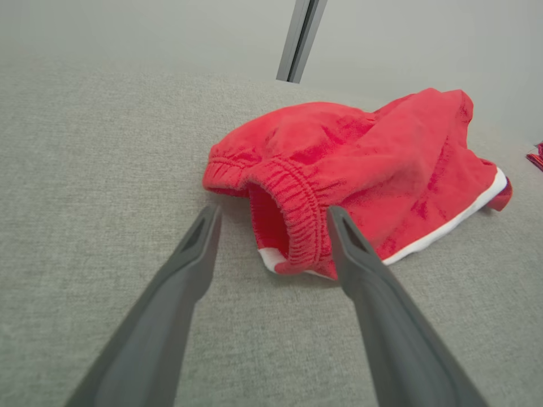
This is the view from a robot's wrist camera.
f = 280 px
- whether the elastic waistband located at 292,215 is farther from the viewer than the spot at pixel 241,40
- No
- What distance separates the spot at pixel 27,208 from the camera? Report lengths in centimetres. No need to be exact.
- 15 centimetres
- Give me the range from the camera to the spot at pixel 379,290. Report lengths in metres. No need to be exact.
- 0.07 metres
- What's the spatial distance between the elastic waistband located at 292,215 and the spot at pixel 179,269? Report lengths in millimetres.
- 57 millimetres
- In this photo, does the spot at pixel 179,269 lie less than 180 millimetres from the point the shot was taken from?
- Yes
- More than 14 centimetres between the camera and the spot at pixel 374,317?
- No
